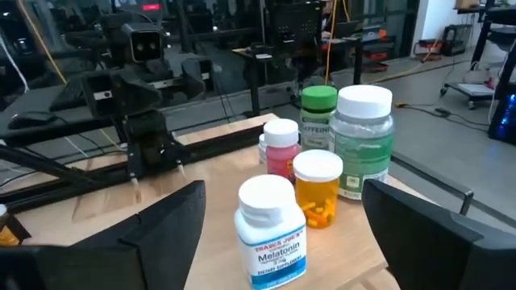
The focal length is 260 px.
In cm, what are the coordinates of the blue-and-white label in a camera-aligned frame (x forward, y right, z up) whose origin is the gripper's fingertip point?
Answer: (8.3, 0.0, -6.5)
